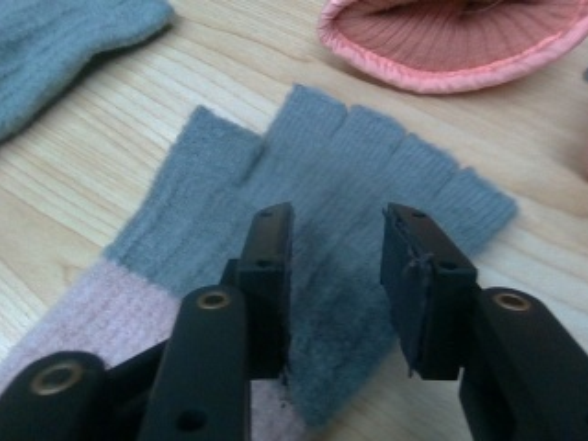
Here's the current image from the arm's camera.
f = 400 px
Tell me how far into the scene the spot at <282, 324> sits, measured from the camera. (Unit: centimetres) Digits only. 7.3
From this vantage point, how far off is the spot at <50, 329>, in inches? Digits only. 5.1
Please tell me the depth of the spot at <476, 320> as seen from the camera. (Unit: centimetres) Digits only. 6.6
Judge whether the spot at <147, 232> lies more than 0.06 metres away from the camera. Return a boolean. True
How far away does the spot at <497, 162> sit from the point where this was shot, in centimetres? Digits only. 15.3
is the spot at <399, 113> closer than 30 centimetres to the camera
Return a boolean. True
